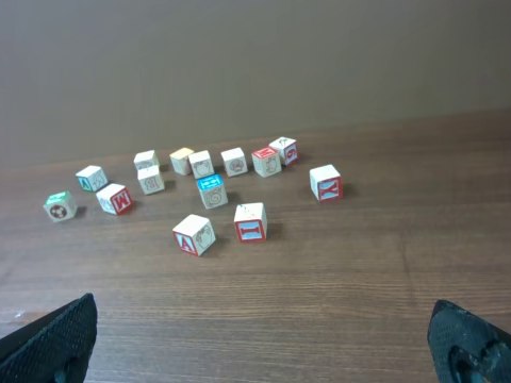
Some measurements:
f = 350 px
object width the pale cube at (x=194, y=232): 45 millimeters
